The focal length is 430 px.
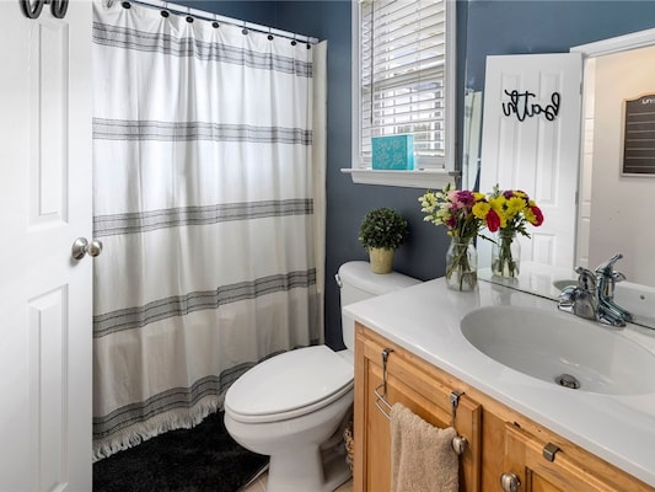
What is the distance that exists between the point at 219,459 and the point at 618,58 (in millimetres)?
1917

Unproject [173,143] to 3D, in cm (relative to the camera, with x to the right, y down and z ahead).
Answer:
(-65, -44, 184)

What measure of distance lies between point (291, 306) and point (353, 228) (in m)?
0.56

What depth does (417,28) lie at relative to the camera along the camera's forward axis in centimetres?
175

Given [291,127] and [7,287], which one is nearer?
[7,287]

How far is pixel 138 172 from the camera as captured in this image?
176 centimetres

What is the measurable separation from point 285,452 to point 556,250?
1.08 m

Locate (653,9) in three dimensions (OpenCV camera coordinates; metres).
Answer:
(0.78, -0.57, 0.99)

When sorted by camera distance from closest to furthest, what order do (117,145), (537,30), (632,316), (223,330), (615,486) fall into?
(615,486)
(632,316)
(537,30)
(117,145)
(223,330)

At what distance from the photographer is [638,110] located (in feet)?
3.31

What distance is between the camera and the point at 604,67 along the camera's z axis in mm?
1073

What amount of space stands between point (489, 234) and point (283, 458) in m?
1.07

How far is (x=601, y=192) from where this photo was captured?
3.59 ft

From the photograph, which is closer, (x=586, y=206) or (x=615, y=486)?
(x=615, y=486)

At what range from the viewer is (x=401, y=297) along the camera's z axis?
49.1 inches

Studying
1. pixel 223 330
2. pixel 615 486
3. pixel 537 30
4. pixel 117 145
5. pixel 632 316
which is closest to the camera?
pixel 615 486

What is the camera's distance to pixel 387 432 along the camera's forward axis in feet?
3.50

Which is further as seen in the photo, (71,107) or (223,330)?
(223,330)

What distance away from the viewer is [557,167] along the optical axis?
3.95 ft

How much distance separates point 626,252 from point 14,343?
1.55m

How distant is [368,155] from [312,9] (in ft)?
2.91

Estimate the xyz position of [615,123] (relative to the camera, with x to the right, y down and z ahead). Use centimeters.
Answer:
(73, -31, 106)

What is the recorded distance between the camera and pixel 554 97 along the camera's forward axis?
1.19 m
